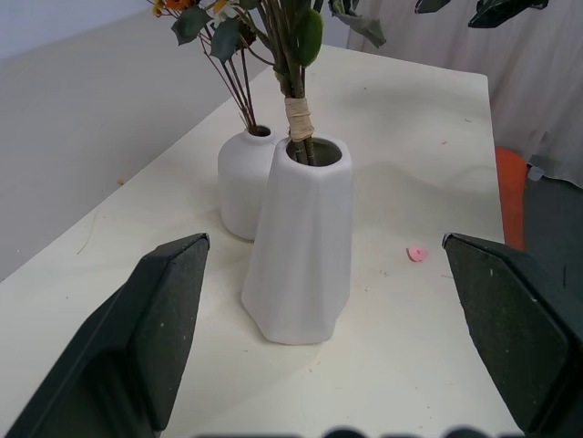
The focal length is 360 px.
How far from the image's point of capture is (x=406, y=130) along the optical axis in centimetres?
52.4

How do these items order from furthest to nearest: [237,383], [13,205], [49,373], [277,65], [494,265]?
1. [13,205]
2. [237,383]
3. [277,65]
4. [494,265]
5. [49,373]

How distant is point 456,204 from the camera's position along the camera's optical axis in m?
0.402

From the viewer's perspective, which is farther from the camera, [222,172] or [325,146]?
[222,172]

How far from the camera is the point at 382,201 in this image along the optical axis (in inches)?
15.62

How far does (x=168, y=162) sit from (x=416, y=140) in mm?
333

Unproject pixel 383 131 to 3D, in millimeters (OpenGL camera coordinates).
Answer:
(131, 128, -515)

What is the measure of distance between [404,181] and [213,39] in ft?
0.930

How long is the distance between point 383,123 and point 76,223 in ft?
1.368

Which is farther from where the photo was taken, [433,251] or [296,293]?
[433,251]

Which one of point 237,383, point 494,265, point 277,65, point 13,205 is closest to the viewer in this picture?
point 494,265

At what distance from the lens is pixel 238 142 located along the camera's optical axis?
0.959 feet

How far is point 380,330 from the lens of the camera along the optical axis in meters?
0.279

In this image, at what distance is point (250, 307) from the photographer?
26.2cm

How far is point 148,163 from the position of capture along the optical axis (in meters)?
0.414

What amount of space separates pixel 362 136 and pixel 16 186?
412 mm

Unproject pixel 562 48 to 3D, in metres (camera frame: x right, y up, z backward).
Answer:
(0.971, 0.622, -1.276)

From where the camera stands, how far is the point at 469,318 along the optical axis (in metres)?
0.090

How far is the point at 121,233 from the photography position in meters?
0.331

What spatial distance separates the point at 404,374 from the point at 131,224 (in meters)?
0.269

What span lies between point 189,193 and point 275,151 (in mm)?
213

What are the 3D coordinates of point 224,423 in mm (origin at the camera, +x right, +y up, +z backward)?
(-42, -126, -222)

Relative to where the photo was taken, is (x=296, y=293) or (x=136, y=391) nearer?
(x=136, y=391)
